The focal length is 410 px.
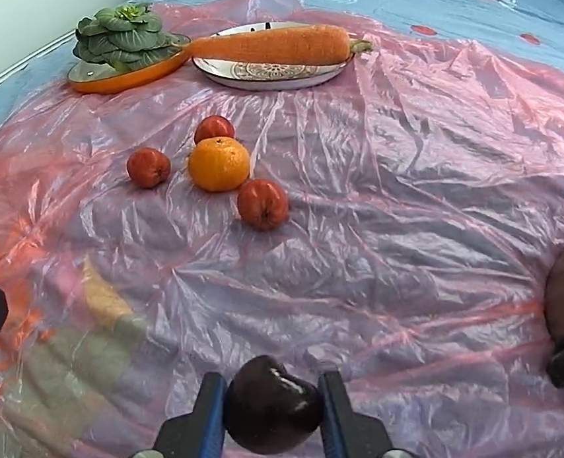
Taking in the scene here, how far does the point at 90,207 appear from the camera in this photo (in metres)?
0.28

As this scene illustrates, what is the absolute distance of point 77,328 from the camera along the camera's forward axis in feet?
0.71

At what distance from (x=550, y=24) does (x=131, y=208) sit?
1.02m

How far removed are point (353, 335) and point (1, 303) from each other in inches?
6.54

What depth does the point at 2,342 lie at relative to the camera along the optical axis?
0.682ft

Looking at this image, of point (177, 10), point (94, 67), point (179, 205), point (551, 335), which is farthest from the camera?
point (177, 10)

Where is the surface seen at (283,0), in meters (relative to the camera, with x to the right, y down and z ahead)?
(0.005, -0.360, 0.567)

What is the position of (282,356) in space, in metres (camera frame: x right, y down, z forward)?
(0.000, 0.065, 0.201)

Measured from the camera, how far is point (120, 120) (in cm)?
36.4

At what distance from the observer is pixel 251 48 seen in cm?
42.5

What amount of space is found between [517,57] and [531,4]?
627 millimetres

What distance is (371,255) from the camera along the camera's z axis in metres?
0.24

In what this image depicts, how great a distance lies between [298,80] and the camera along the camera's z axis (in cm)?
39.6

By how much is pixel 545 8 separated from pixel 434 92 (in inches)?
33.40

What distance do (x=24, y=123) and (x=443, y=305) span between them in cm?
45.9

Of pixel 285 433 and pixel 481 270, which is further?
pixel 481 270

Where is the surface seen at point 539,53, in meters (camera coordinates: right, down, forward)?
(0.437, -0.316, 0.549)

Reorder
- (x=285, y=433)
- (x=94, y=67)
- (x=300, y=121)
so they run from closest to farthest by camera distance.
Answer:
(x=285, y=433)
(x=300, y=121)
(x=94, y=67)

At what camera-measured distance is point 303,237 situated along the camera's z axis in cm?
25.7

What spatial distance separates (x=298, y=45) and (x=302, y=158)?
188 millimetres

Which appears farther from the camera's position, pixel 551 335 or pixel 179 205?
pixel 179 205

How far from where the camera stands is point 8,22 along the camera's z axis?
807mm

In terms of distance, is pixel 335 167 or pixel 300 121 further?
pixel 300 121
